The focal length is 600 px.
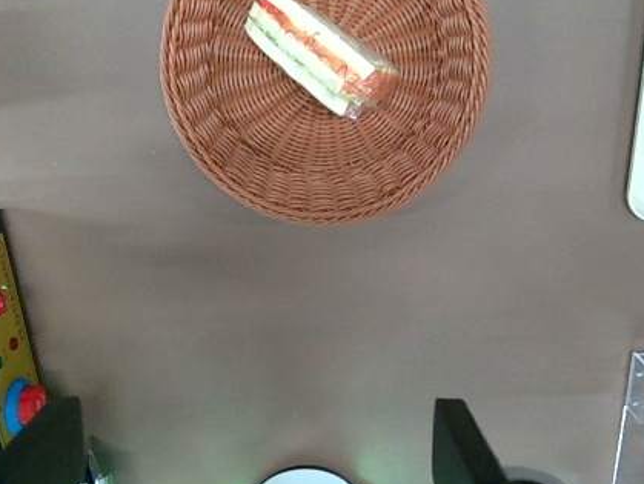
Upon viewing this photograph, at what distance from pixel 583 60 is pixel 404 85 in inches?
7.04

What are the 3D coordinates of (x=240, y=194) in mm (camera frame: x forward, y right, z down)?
(569, -78, -46)

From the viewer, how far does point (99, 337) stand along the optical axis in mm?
688

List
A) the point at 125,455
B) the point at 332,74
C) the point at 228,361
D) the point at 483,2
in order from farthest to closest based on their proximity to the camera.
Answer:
the point at 125,455
the point at 228,361
the point at 483,2
the point at 332,74

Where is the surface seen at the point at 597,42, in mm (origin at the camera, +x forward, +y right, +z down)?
(576, 267, -195)

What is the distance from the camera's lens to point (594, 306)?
0.690 metres

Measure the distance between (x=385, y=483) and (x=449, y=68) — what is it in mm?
527

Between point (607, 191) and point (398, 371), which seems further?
point (398, 371)

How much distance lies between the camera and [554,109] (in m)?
0.601

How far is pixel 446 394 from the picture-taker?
73.1 cm

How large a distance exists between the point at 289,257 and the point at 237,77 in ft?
0.662

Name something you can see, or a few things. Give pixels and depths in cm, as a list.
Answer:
- basket (226, 134): 57.8 cm
- sandwich (320, 51): 47.0 cm

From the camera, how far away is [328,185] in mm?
594

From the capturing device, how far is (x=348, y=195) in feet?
1.929

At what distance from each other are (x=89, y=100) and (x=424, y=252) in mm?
384

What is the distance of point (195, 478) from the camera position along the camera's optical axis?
77.2cm

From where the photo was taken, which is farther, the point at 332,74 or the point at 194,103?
the point at 194,103

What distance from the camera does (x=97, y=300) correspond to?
2.196ft
